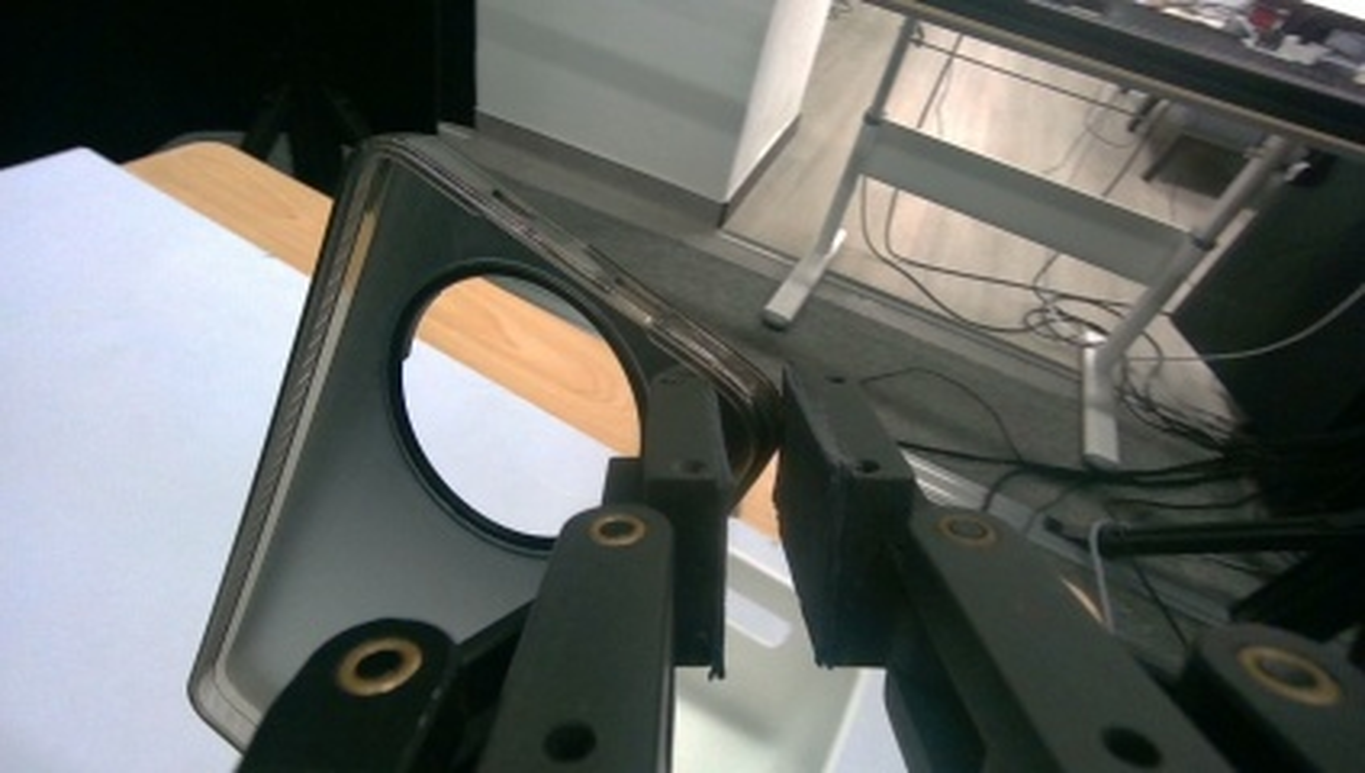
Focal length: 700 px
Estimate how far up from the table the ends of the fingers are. 250 millimetres
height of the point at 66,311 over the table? 0 millimetres
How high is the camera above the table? 330 millimetres
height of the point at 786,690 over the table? 52 millimetres
